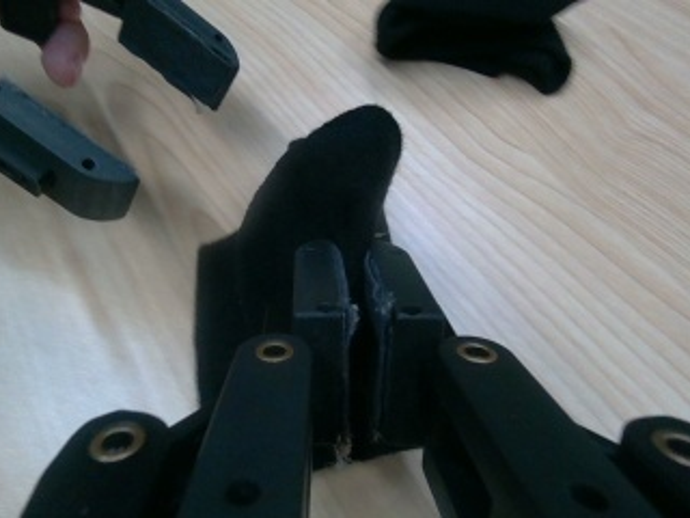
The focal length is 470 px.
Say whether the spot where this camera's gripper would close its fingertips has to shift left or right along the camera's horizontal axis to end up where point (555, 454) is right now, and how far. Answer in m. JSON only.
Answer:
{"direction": "right", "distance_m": 0.025}

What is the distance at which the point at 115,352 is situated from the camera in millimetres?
152

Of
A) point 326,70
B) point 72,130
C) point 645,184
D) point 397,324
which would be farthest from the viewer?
point 326,70

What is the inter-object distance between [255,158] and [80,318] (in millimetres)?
92

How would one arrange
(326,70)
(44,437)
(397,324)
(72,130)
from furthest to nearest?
(326,70)
(44,437)
(72,130)
(397,324)

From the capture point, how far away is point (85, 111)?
20.2 centimetres

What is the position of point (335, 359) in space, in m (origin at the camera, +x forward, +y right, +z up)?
(0.076, -0.002, -0.016)

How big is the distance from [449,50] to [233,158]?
113 mm

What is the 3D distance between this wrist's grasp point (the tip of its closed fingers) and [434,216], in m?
0.086

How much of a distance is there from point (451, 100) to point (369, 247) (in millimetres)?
144

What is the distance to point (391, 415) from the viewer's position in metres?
0.079

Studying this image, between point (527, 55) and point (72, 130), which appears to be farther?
point (527, 55)

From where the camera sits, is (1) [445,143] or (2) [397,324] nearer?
(2) [397,324]

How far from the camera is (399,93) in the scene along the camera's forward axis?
8.60 inches

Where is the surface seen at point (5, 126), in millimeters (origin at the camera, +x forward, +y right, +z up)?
(106, -82, 32)

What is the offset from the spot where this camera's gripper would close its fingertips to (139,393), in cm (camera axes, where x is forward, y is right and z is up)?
(3.4, -6.5, -3.8)

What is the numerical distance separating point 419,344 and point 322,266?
2.4 cm

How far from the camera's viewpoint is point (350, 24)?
0.787 ft

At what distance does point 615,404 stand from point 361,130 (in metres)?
0.127

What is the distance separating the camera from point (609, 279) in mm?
180

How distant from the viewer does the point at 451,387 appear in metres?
0.067

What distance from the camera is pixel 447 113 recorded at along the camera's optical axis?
8.43 inches

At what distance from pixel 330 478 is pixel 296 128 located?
0.140m

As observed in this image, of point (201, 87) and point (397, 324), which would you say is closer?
point (397, 324)

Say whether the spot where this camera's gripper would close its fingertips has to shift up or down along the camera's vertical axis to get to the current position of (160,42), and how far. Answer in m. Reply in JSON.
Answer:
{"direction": "up", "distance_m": 0.078}

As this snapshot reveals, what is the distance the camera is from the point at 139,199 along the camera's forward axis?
18.1cm

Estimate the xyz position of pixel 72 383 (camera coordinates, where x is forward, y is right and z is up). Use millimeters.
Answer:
(146, -90, -41)
